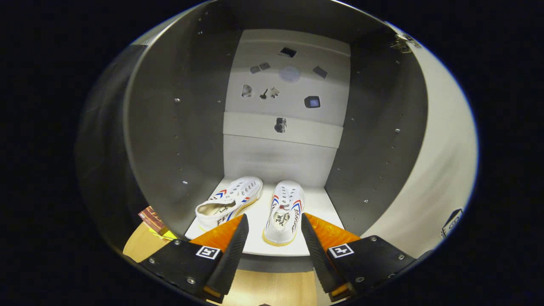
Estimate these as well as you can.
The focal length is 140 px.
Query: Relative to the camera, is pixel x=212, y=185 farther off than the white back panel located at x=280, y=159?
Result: No
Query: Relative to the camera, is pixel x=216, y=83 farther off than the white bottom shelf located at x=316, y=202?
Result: No
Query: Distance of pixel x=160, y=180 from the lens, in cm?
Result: 14.8 centimetres
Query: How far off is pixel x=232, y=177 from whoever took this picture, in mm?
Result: 428 millimetres
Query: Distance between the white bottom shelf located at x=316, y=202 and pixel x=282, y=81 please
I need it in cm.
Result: 38.9 centimetres
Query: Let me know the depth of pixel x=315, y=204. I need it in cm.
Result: 35.4 centimetres
